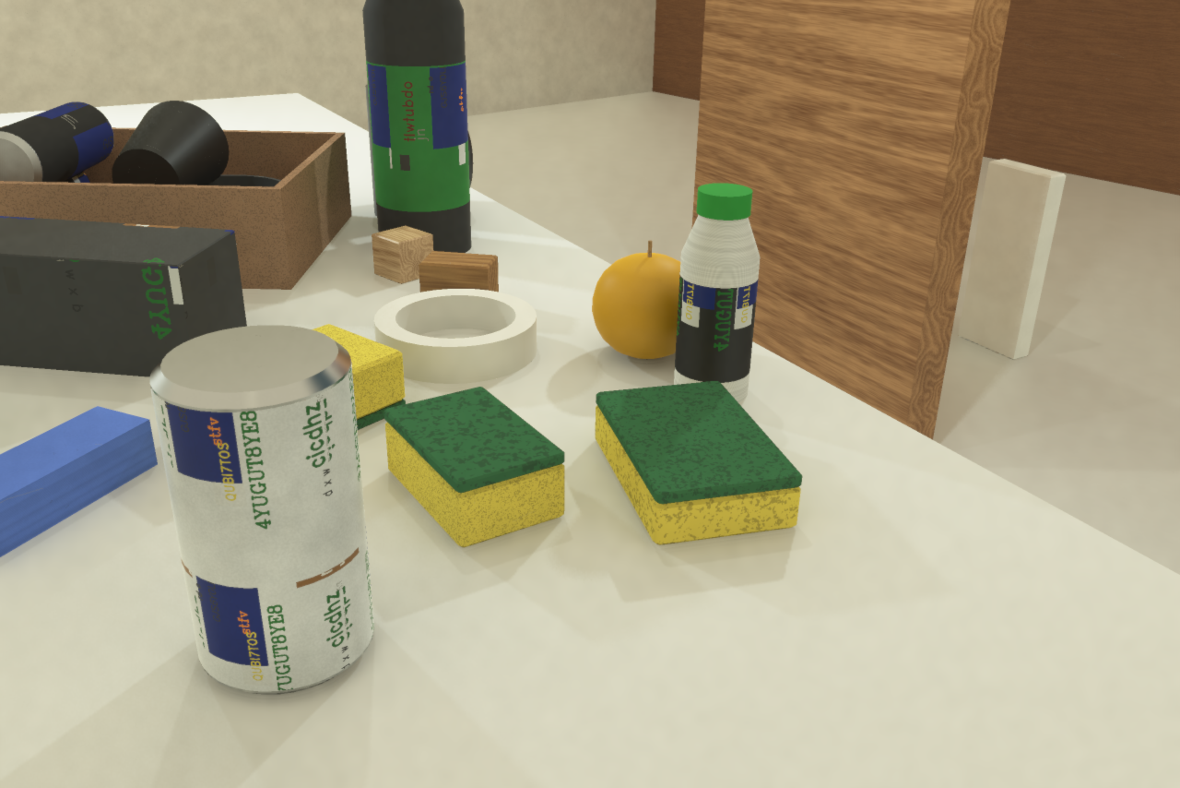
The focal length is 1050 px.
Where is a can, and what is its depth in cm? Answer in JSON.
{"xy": [267, 504], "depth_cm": 34.6}
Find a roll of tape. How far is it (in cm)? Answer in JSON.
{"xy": [463, 352], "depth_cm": 62.2}
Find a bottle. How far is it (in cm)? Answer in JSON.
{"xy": [718, 292], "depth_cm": 57.8}
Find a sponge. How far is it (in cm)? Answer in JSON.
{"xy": [475, 465], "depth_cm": 46.9}
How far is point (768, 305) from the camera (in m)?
2.07
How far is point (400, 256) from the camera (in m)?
0.78
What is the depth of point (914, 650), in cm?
41.2
